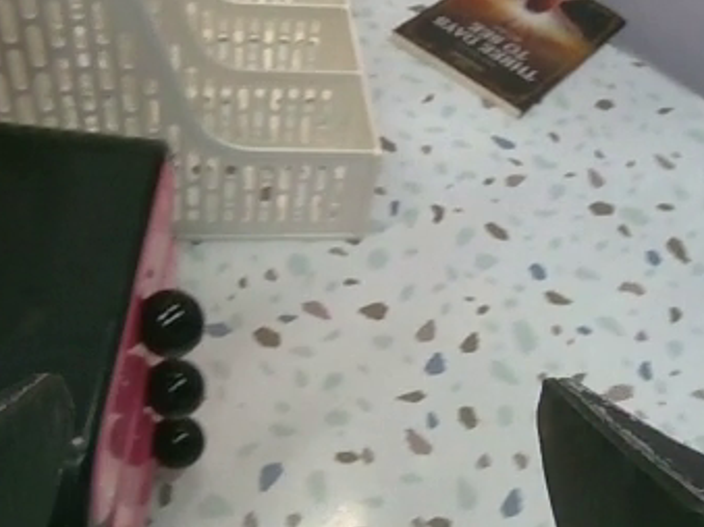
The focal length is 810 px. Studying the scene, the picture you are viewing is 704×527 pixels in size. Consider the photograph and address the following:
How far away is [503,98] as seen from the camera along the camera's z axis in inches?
28.13

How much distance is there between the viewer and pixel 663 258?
0.63 metres

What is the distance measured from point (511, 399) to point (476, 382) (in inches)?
0.99

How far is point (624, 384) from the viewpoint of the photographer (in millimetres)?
552

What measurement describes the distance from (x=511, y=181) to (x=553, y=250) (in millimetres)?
73

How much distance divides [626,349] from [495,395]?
11.0 cm

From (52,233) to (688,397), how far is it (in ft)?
1.41

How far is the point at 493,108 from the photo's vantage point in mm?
716

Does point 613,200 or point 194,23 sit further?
point 613,200

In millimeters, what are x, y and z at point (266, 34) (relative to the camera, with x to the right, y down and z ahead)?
(-67, -180, 634)

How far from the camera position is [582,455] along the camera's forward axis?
0.402ft

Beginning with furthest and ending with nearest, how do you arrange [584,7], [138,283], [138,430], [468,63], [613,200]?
[584,7]
[468,63]
[613,200]
[138,430]
[138,283]

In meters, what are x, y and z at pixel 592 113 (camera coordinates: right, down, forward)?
(0.218, -0.137, 0.734)

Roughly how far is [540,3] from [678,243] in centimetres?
30.9

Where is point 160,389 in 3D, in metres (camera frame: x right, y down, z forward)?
(-0.092, 0.060, 0.389)

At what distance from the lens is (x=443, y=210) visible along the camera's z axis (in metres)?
0.63

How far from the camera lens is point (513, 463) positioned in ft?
1.66

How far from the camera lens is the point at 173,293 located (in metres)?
0.35

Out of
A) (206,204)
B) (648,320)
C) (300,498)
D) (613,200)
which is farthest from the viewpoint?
(613,200)

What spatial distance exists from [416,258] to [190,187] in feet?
0.57

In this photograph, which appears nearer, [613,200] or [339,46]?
[339,46]

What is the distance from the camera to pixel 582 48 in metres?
0.78
